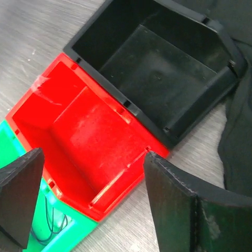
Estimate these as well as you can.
Advance the TCP 5cm along its approach direction: would it remain short of the red plastic bin seen at <87, 136>?
yes
need to line the fingers up with the red plastic bin seen at <87, 136>, which way, left or right?
left
